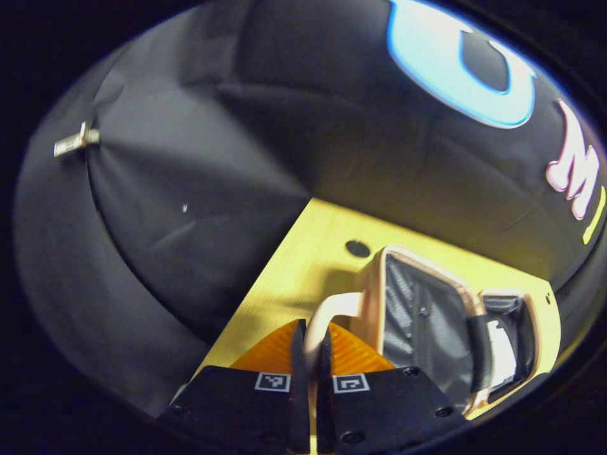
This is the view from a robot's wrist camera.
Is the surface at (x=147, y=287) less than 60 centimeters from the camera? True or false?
True
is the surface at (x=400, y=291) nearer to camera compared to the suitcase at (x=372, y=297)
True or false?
False
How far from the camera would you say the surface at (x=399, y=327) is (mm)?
Looks like 188 millimeters.
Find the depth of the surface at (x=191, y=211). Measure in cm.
Depth: 38.3 centimeters.
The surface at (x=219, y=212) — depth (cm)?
Maybe 41.6 centimeters.
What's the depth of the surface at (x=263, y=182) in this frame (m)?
Maybe 0.415 meters.
